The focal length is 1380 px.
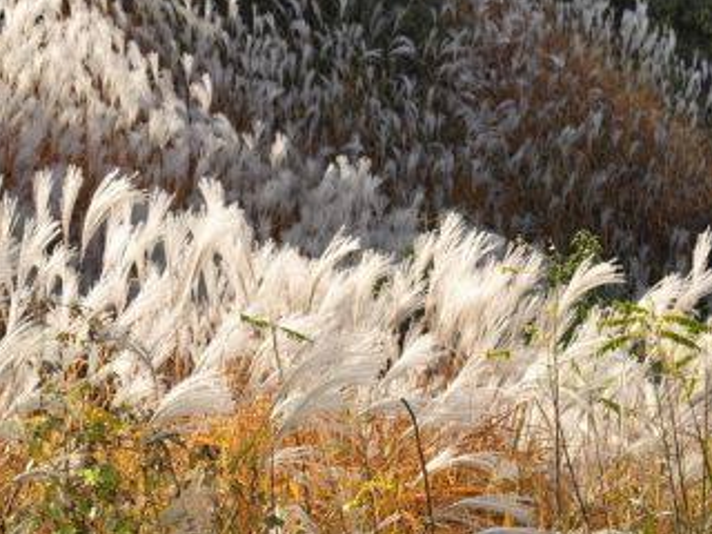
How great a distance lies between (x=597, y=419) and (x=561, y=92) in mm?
5113

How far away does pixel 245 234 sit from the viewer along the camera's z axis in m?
3.24

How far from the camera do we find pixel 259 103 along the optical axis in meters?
6.72

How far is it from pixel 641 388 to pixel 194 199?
8.50 feet

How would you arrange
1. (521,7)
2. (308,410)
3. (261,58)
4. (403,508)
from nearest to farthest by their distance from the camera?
(308,410) < (403,508) < (261,58) < (521,7)

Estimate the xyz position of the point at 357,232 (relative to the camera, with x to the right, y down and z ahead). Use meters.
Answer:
(0.00, -0.14, 5.63)

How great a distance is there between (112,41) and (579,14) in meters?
3.89

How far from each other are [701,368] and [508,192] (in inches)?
156

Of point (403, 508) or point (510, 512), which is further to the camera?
point (403, 508)

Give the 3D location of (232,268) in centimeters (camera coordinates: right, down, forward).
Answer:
(-28, 0, 315)

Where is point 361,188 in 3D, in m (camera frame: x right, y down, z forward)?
(0.02, -0.33, 5.71)

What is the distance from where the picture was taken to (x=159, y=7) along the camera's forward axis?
23.9 feet

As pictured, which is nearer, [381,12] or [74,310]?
[74,310]

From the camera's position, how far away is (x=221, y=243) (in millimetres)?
3084

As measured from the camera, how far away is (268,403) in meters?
3.11

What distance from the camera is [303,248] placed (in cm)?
531

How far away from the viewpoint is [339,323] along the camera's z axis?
10.5ft

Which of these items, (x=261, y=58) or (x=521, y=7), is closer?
(x=261, y=58)

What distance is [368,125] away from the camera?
727cm

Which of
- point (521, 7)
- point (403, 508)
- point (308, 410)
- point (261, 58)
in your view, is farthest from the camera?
point (521, 7)

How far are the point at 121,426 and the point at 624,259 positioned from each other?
15.7 feet

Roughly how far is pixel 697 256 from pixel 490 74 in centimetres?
473

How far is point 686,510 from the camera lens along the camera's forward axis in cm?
283
